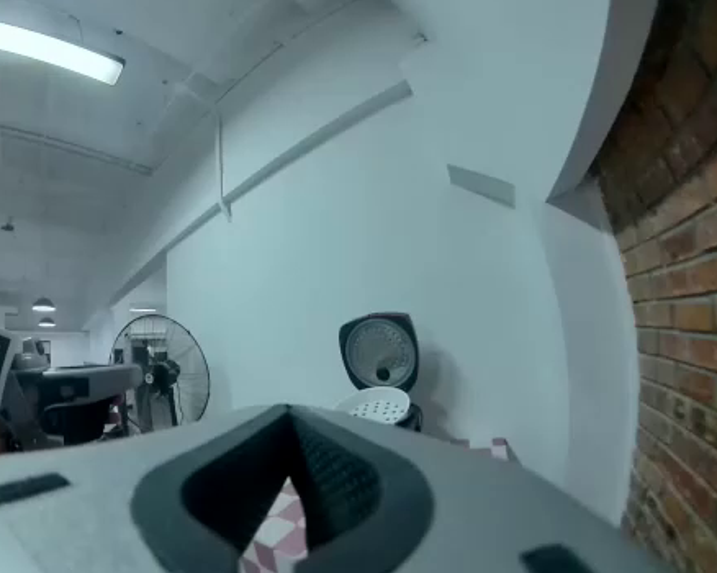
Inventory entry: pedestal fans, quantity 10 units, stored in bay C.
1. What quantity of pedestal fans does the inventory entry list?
10 units
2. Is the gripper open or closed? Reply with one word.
Open
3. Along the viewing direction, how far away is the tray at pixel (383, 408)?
739 millimeters from the camera.
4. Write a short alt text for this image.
A gripper's view of an open cooker by a white wall, with a large fan to the left and bricks to the right.
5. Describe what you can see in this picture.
A wide-angle view over a grey gripper shows a cooker with its lid up and a white perforated tray, in front of a plain white wall. A large round fan and some equipment stand on the left, under a white ceiling with a bright light. A brick wall runs down the right side.
